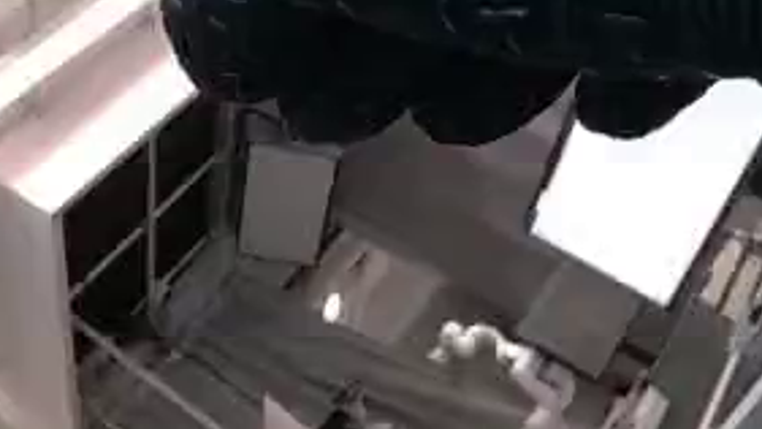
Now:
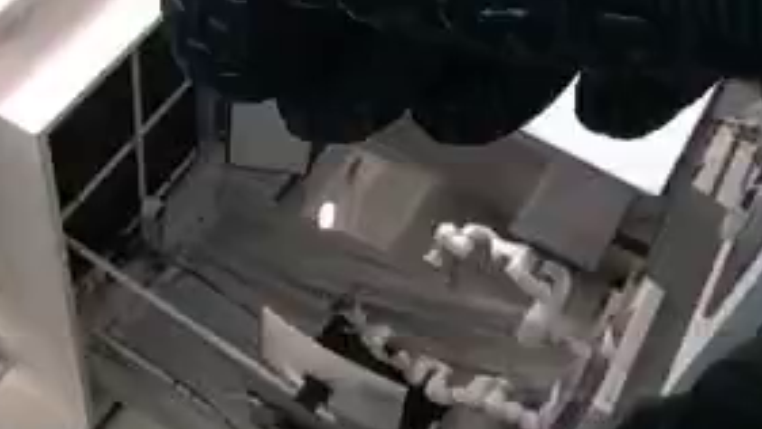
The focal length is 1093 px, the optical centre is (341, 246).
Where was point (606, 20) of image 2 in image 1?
on the gripper
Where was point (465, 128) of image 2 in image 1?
on the gripper
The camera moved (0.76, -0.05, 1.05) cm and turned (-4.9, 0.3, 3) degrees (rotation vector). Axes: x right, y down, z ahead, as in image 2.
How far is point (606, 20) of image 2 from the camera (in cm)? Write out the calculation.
In image 1: it moves with the camera, so can't triangulate
Estimated depth ≈ 7.8 cm
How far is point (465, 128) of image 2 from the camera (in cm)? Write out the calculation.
In image 1: it moves with the camera, so can't triangulate
Estimated depth ≈ 12.9 cm
